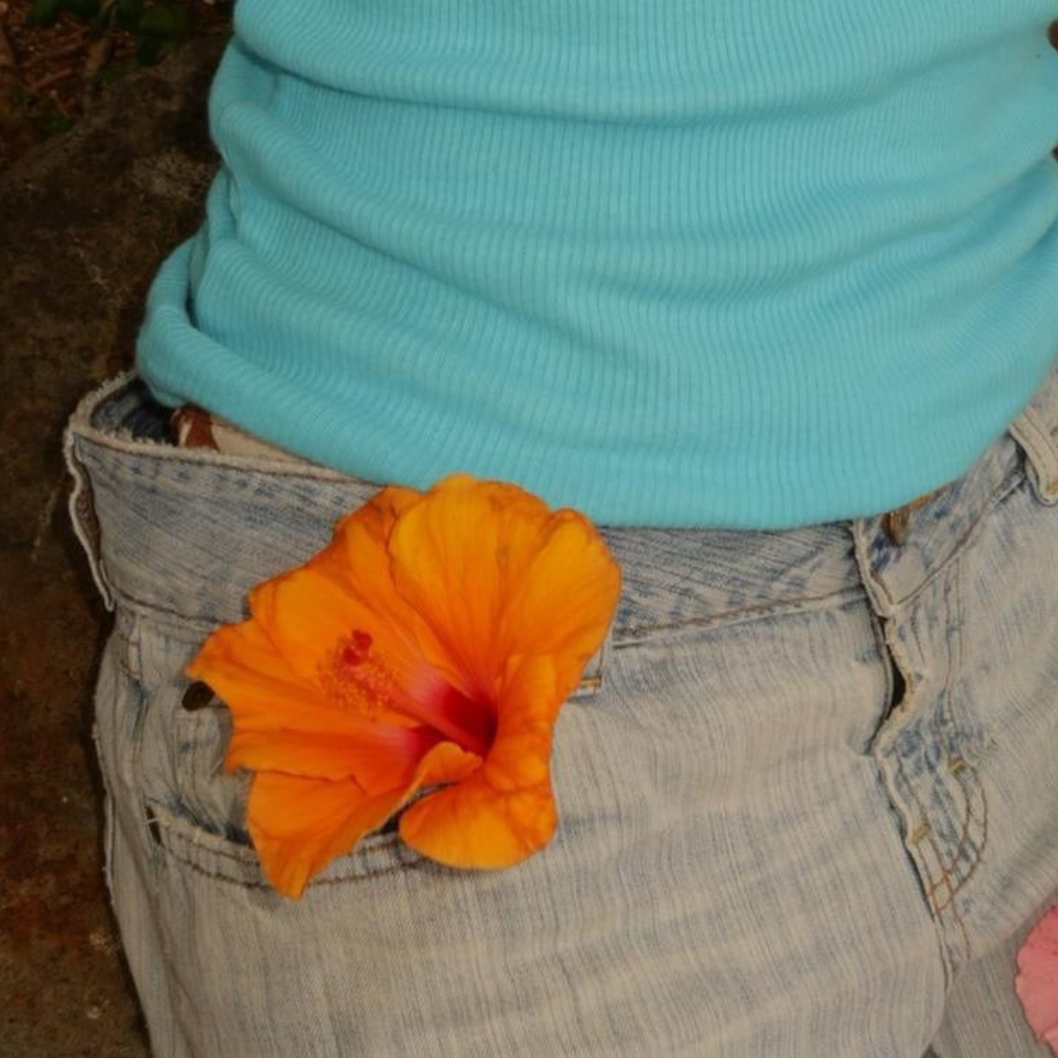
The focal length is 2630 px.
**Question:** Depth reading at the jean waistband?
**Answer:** Approx. 91.5cm

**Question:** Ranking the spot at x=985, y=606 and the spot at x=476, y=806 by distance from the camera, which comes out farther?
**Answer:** The spot at x=985, y=606

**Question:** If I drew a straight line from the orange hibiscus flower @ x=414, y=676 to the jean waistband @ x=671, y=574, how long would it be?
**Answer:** Approx. 11.9cm

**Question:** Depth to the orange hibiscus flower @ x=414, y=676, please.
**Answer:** Approx. 84.0cm

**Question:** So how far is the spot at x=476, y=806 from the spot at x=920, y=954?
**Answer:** Approx. 22.4cm

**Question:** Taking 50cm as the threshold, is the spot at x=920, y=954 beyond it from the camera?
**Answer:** Yes

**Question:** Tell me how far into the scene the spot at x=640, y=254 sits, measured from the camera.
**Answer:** Approx. 88.8cm

